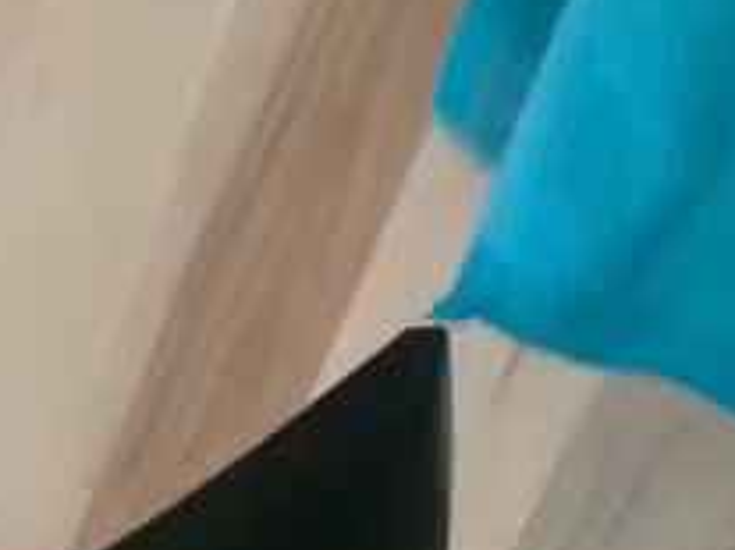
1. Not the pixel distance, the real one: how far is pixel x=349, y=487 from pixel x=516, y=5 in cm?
roughly 10.8 cm
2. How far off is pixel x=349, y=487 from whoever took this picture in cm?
roughly 7.3 cm
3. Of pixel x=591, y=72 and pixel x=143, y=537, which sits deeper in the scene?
pixel x=591, y=72
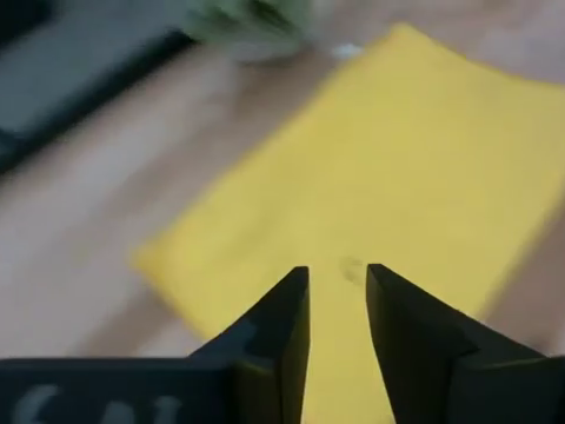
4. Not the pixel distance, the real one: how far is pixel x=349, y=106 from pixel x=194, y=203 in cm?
roughly 15.0 cm
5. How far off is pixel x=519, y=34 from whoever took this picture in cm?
roughly 32.3 cm
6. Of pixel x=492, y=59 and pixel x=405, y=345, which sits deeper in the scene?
pixel x=492, y=59
